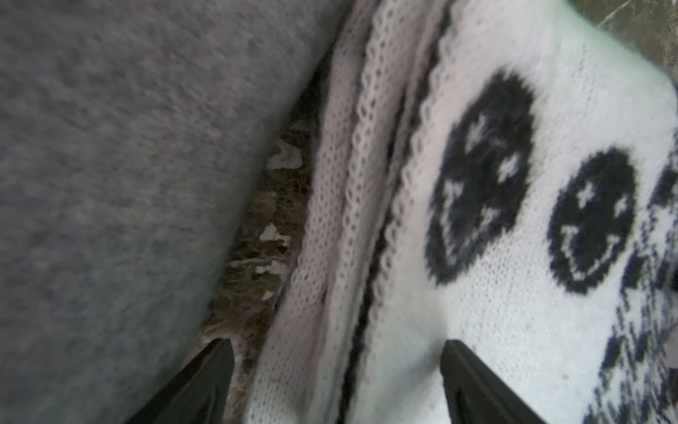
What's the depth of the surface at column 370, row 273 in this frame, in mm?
80 mm.
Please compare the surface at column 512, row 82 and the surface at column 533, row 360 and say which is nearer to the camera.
The surface at column 512, row 82.
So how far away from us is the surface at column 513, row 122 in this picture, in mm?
86 mm.
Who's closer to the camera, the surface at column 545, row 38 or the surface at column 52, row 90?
The surface at column 52, row 90.
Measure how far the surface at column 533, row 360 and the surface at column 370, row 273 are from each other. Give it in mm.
96 mm.
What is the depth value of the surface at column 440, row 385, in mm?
100 mm.
